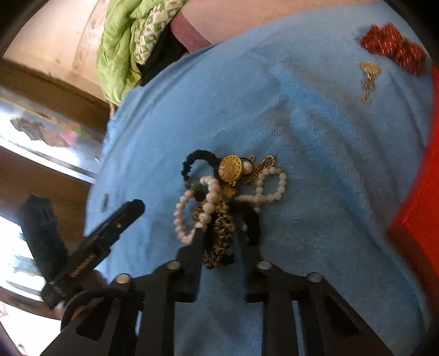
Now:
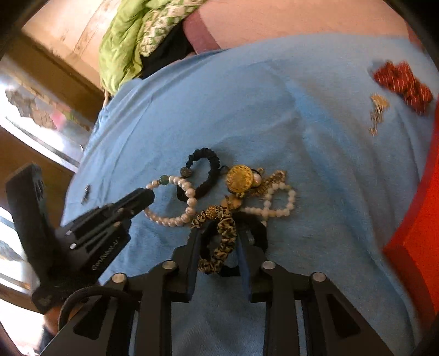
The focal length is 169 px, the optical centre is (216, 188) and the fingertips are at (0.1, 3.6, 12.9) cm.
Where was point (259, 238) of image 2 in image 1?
[252, 227]
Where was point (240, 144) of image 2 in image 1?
[232, 136]
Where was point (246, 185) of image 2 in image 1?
[237, 174]
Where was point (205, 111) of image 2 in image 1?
[200, 109]
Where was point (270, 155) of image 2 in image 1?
[261, 142]
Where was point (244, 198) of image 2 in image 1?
[236, 186]
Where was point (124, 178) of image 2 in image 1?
[136, 183]
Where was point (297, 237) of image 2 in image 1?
[290, 220]
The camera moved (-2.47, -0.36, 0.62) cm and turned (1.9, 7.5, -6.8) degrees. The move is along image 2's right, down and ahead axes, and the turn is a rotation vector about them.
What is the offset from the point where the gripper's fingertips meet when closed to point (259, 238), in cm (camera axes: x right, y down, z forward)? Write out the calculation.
In image 1: (252, 227)
Lens distortion: small
Without the rotation = (252, 227) rotated by (-1.9, -7.5, 6.8) degrees = (225, 235)
Shift in x = 225 − 259 = -34 px
Pixels from centre = 225 − 216 = 9 px
Depth = (focal length × move right − pixels from centre × move ahead) / shift = (169 × (-2.47) − 9 × 0.62) / (-34) = (-417.43 − 5.58) / (-34) = -423.01 / (-34) = 12.4 cm
Right of the camera ≈ 3.3 cm
Down from the camera ≈ 3.8 cm
Offset = (right, down, depth) − fingertips = (3.3, 3.8, 12.4) − (0.1, 3.6, 12.9) = (3.2, 0.2, -0.5) cm
Between the fingers? maybe
